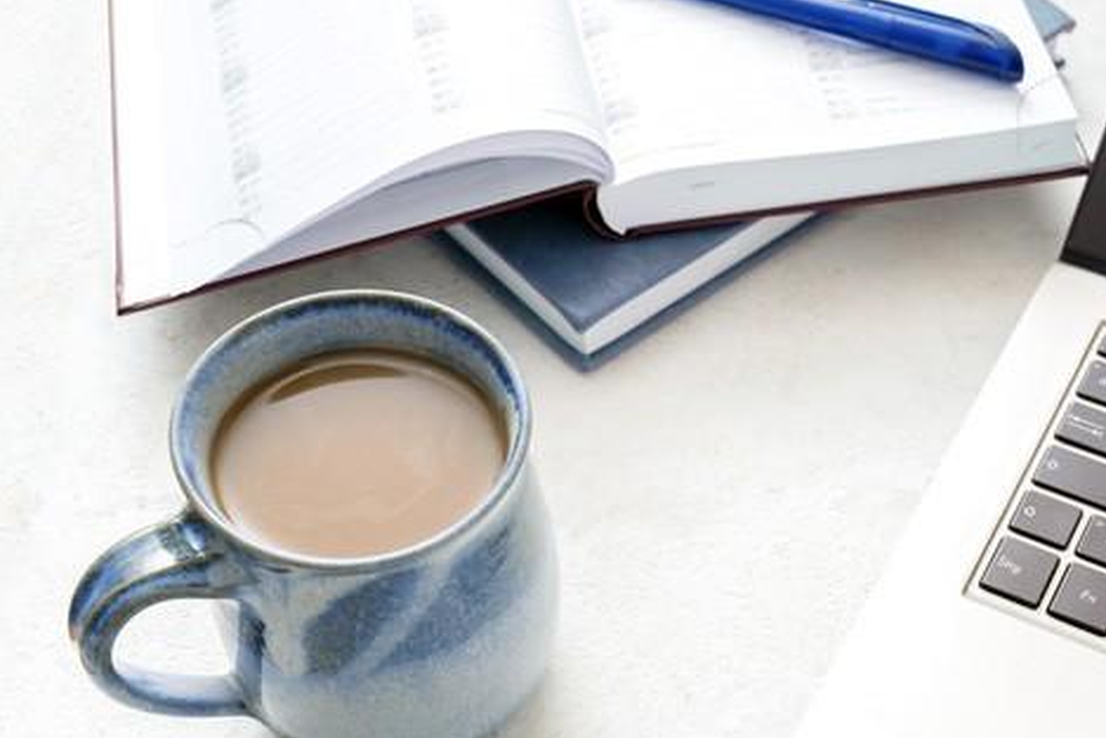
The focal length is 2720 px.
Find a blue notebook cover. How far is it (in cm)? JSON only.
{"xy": [630, 269], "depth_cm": 77.4}
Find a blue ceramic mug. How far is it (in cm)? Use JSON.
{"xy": [340, 616], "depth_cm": 62.9}
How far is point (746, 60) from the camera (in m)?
0.800
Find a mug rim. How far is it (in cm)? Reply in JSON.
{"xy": [380, 557], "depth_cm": 61.3}
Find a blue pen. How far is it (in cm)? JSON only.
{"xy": [838, 12], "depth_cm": 79.9}
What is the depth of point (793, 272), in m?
0.802
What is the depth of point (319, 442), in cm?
65.8
